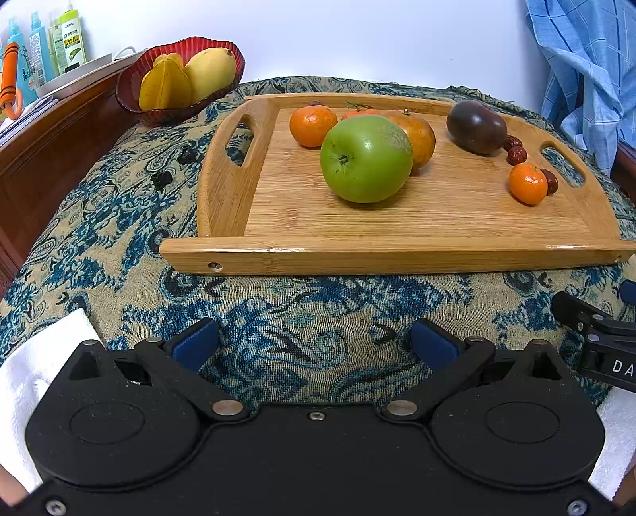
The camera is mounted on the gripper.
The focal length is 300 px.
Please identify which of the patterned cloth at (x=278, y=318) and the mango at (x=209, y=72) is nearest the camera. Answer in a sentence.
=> The patterned cloth is in front.
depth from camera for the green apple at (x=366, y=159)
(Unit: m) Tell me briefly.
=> Around 0.163 m.
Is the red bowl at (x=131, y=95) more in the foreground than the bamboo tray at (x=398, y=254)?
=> No.
